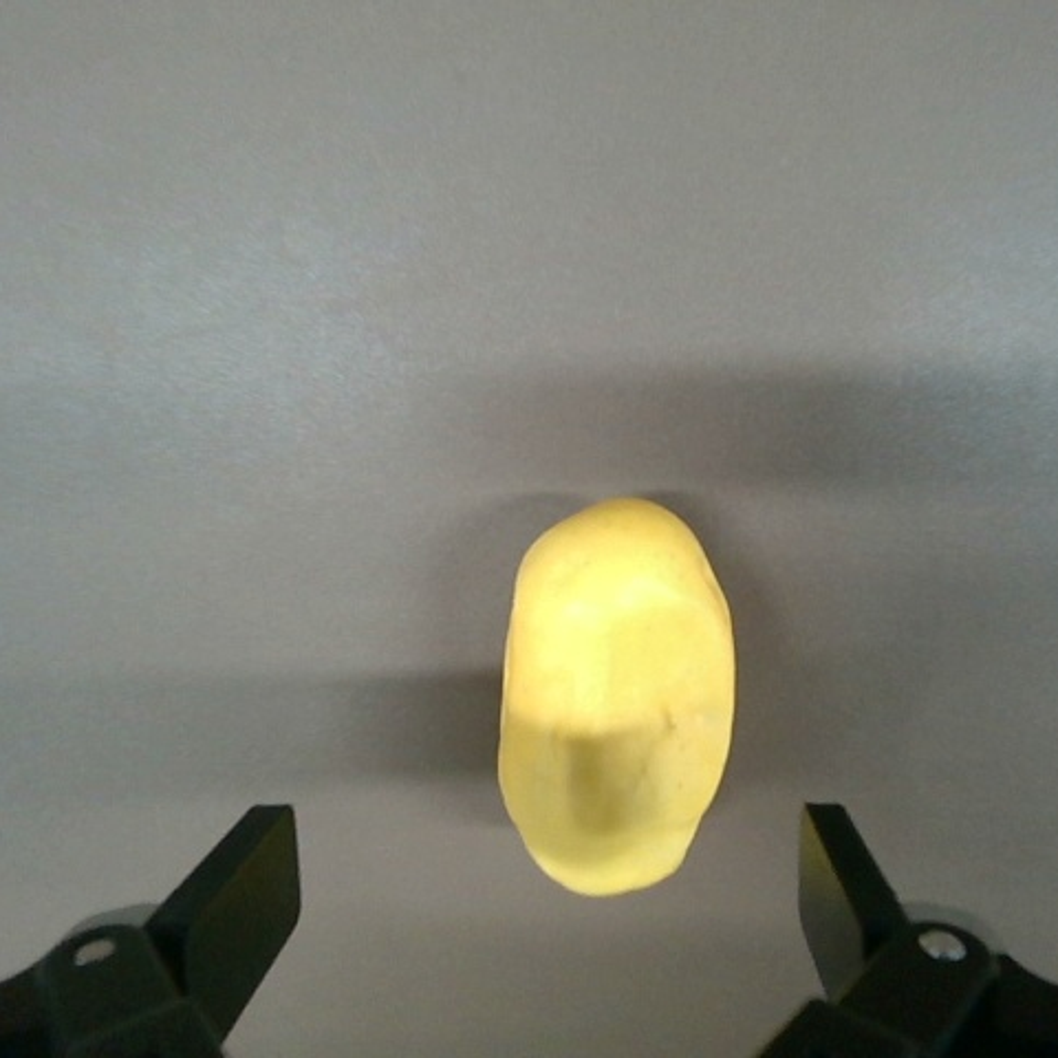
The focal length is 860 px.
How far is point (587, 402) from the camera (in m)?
0.211
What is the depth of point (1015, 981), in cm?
10.5
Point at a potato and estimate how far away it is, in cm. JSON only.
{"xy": [620, 651], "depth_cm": 16.4}
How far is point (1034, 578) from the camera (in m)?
0.221
